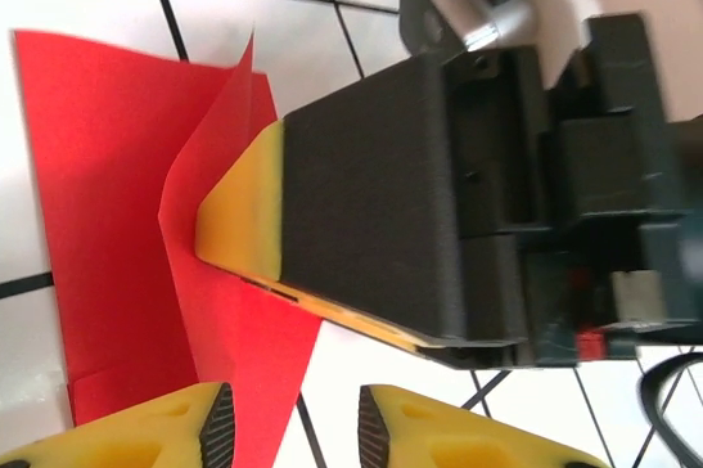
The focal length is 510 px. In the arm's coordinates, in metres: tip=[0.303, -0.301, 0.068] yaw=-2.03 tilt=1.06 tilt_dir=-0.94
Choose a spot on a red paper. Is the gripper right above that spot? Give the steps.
Red paper: at (116, 115)
Where the gripper would land: (152, 418)
Error right in the picture ~ -0.024 m
Error up in the picture ~ 0.086 m
Picture right, in the arm's axes = (cos(yaw), sin(yaw)) = (cos(-2.03), sin(-2.03)) = (-0.443, -0.896)
Picture up, in the arm's axes = (-sin(yaw), cos(yaw)) = (0.896, -0.443)
Move = error right * picture right + error up * picture up = -0.024 * (-0.443, -0.896) + 0.086 * (0.896, -0.443) = (0.088, -0.017) m
New position = tip + move = (0.303, -0.301) + (0.088, -0.017) = (0.391, -0.318) m
Length of the move = sqrt(0.088**2 + (-0.017)**2) = 0.090 m
Lined up (within 0.02 m)? 0.090 >= 0.02, so no
